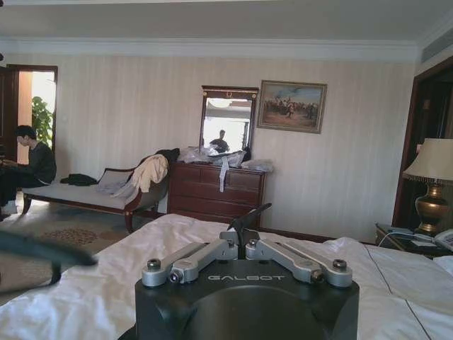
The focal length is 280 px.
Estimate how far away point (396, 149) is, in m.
3.322
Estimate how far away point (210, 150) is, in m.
3.572
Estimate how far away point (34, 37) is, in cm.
421.3
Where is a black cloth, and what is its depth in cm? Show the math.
Position in the image: (79, 180)
Opposite edges: (61, 179), (96, 179)
Apparent size = 96 - 61 = 35 px
Physical size: about 49.0 cm
Depth = focal length * physical size / apparent size = 280 * 49.0 / 35 = 392.0 cm
